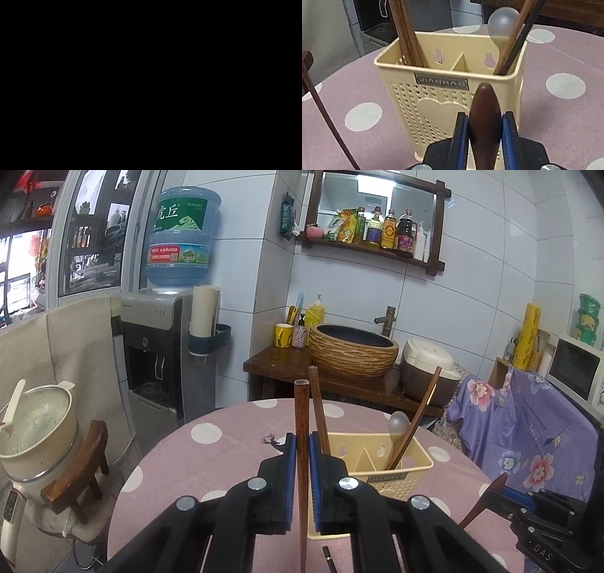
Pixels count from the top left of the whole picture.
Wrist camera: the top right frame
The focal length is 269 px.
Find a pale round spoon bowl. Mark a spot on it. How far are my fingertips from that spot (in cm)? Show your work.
Where the fingertips would meet: pixel (486, 126), depth ≈ 12.9 cm
Pale round spoon bowl: pixel (503, 23), depth ≈ 27.2 cm
Forward = object depth − fingertip depth = 27.2 − 12.9 = 14.3 cm
Right of the fingertips ≈ 1.8 cm
Down from the fingertips ≈ -6.6 cm
Straight-line distance = √(forward² + right² + down²) = √(14.3² + 1.8² + (-6.6)²) = 15.9 cm
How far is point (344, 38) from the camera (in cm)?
110.0
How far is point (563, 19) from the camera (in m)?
0.767
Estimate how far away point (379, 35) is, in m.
1.080
